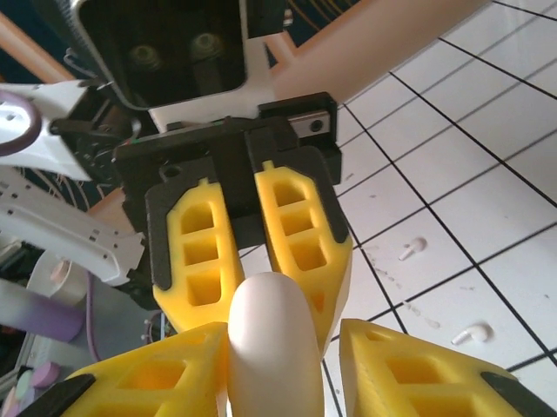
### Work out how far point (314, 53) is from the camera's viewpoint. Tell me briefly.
Roughly 66.2 cm from the viewpoint.

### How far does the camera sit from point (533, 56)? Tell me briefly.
Estimated at 47.7 cm.

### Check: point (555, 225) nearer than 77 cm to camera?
Yes.

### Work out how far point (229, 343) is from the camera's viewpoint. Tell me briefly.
8.0 cm from the camera.

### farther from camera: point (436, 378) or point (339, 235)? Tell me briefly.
Probably point (339, 235).

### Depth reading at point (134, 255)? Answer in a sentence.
The camera is 45.5 cm from point (134, 255).

